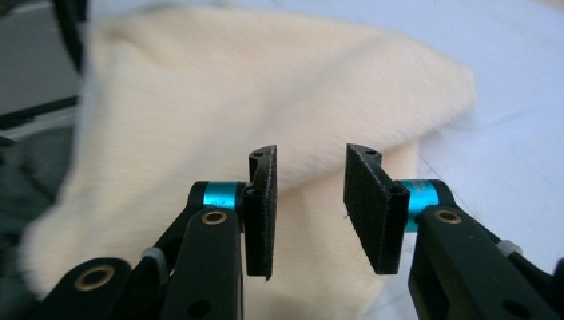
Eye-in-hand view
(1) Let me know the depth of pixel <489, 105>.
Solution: 22.9 centimetres.
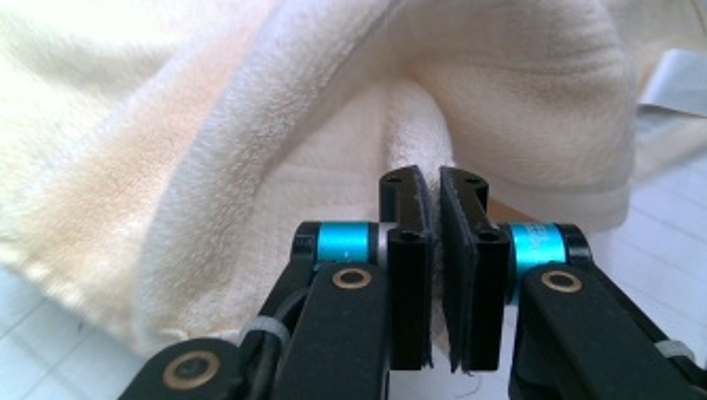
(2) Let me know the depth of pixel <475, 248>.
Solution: 7.8 centimetres.
